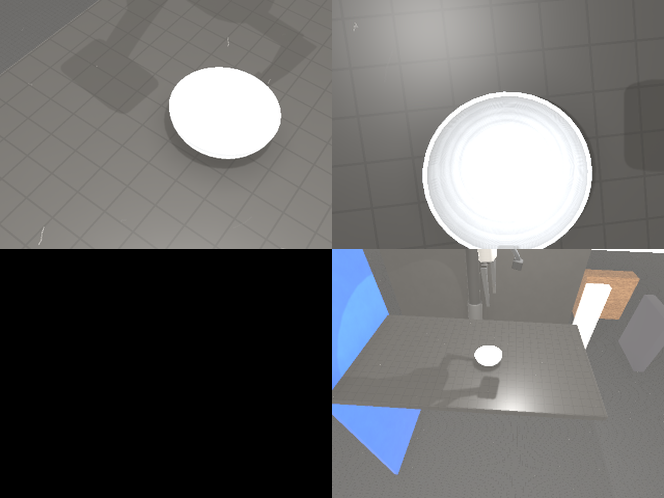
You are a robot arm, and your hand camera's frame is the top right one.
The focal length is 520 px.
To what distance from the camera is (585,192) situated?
1.259 feet

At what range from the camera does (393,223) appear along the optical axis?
0.42m

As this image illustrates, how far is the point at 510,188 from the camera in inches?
16.46

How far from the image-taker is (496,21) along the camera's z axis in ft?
1.32

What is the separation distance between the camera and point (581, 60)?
0.41m

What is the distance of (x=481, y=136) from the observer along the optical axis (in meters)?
0.41

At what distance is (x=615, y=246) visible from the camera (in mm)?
431

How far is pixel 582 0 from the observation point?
40.2cm

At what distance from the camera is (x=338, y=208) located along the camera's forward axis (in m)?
0.42
